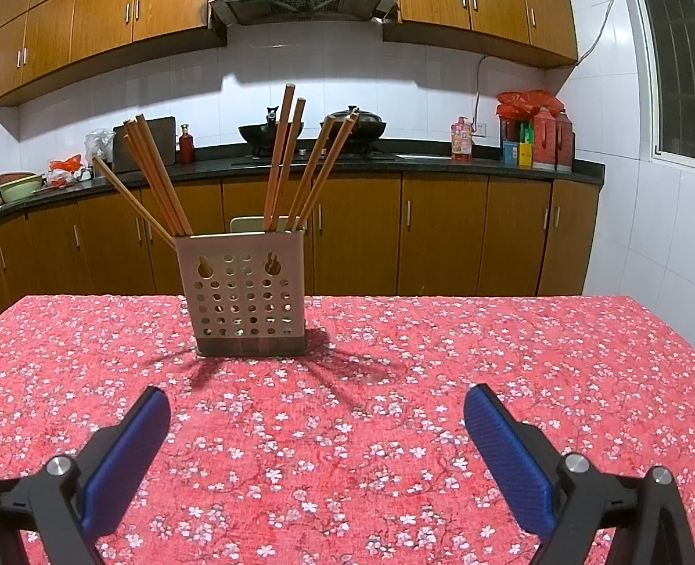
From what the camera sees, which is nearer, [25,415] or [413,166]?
[25,415]

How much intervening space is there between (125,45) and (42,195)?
0.905 m

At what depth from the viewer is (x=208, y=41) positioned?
4.864 ft

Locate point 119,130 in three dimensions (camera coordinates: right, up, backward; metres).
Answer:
(-1.319, 0.911, -1.646)

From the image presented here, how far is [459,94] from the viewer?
1.852 meters

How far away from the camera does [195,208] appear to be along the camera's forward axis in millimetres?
1400

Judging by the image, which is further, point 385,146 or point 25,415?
point 385,146

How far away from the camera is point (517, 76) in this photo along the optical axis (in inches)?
71.75

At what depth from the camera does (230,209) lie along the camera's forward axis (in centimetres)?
142.3

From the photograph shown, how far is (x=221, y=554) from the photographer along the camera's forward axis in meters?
0.167

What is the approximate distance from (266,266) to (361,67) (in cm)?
185.2

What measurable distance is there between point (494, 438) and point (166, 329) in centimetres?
43.9

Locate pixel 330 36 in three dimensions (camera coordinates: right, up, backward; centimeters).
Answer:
(-6.8, 139.1, -166.7)

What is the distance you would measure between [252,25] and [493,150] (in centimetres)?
160.7

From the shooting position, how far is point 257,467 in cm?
24.1

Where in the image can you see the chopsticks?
[288, 159]

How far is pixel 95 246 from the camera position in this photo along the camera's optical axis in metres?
1.390

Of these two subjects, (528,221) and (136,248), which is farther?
(528,221)
